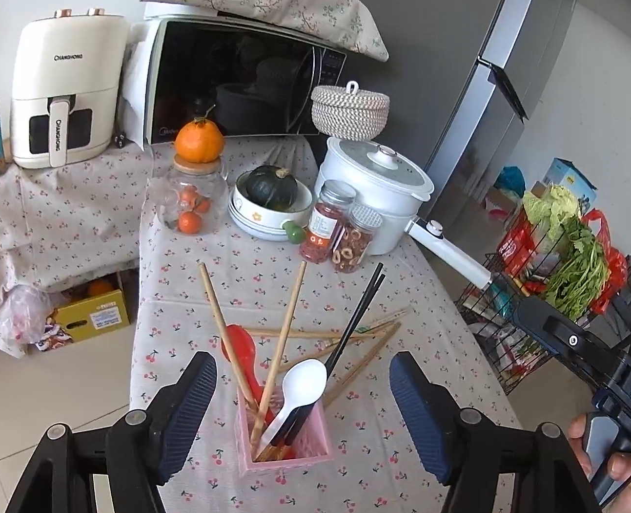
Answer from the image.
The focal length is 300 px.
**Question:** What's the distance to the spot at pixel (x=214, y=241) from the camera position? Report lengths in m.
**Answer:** around 0.518 m

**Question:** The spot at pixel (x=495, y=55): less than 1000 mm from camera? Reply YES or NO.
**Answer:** YES

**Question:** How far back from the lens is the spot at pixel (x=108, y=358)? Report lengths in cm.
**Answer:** around 56.5 cm

